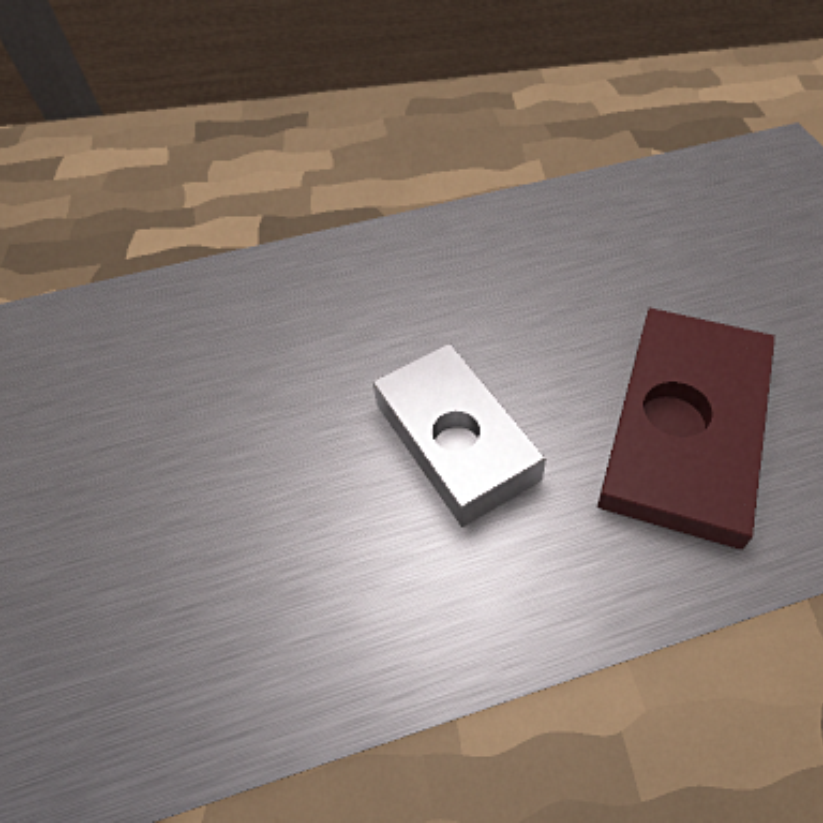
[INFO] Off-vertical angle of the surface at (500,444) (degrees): 90
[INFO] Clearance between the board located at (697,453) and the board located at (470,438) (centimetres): 2.1
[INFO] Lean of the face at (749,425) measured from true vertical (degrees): 90
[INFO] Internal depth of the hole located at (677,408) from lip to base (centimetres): 1.0
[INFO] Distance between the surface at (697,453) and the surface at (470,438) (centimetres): 8.3
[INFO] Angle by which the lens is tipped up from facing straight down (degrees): 35
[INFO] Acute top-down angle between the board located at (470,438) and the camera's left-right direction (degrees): 60
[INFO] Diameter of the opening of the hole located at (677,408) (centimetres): 2.5
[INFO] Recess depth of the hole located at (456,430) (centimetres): 1.1
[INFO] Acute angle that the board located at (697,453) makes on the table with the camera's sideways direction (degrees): 69
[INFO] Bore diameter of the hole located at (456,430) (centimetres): 1.8
